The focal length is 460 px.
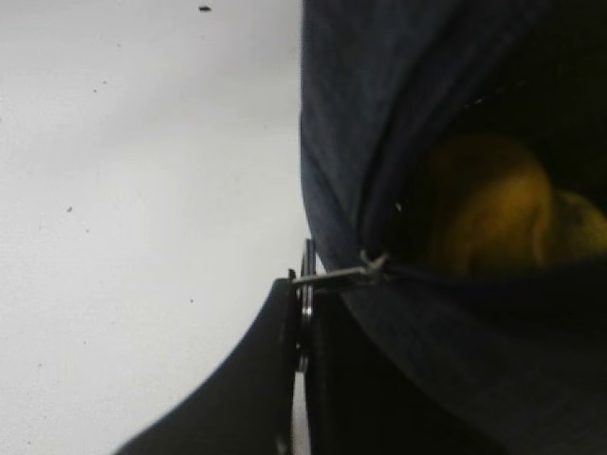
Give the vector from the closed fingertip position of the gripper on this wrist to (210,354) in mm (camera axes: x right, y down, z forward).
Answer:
(-33, 27, 47)

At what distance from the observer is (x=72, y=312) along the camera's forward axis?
17.9cm

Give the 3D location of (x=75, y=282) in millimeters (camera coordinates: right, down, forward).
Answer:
(-91, 28, 185)

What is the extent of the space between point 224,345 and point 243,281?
25 mm

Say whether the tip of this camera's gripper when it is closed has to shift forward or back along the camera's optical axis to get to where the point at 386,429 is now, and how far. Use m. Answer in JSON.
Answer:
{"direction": "back", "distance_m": 0.059}

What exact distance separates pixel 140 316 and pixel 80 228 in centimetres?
4.9

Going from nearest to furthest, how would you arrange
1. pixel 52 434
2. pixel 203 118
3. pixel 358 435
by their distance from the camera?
pixel 358 435 → pixel 52 434 → pixel 203 118

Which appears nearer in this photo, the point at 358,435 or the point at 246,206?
the point at 358,435

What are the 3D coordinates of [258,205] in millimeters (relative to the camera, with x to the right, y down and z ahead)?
(-20, -2, 198)

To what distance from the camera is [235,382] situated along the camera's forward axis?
76mm

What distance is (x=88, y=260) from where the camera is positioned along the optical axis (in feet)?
0.62

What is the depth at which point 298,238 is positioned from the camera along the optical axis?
189 millimetres

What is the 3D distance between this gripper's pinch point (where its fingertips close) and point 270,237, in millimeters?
72

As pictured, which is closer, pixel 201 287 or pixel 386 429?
pixel 386 429

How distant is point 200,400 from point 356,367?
0.03m

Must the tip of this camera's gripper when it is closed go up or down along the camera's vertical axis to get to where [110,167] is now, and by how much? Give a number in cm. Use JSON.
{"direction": "up", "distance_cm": 4.5}

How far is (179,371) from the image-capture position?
0.17 m

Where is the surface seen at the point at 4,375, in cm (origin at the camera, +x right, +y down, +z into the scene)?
(-10.8, 5.9, 16.8)

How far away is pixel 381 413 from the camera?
6.6 centimetres

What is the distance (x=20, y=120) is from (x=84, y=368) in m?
0.13

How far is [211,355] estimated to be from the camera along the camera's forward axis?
16.8 centimetres

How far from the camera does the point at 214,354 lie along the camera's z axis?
0.17 m

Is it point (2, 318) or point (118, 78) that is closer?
point (2, 318)

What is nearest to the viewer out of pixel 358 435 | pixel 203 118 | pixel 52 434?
pixel 358 435

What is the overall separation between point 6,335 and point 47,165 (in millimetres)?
77

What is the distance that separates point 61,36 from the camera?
25.6 cm
